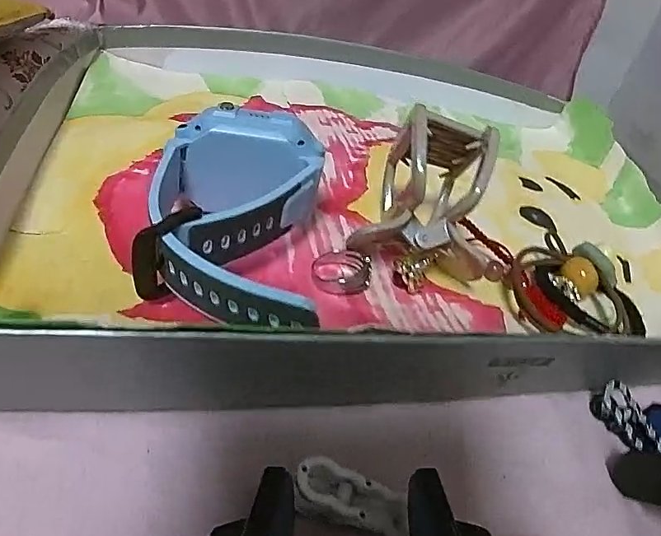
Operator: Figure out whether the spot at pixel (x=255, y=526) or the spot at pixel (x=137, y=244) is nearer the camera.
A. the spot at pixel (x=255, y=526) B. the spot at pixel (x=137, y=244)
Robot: A. the spot at pixel (x=255, y=526)
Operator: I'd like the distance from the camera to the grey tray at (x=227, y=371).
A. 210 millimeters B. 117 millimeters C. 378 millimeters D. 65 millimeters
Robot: B. 117 millimeters
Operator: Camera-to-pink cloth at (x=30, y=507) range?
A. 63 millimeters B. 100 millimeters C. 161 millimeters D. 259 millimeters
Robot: B. 100 millimeters
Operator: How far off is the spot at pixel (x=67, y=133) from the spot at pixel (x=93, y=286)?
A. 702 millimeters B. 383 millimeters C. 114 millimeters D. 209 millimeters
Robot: C. 114 millimeters
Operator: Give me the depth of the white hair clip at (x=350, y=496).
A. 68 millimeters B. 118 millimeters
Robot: B. 118 millimeters
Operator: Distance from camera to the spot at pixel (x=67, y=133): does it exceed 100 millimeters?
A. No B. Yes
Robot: B. Yes
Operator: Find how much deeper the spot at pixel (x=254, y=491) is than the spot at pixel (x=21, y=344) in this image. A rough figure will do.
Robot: 22 millimeters
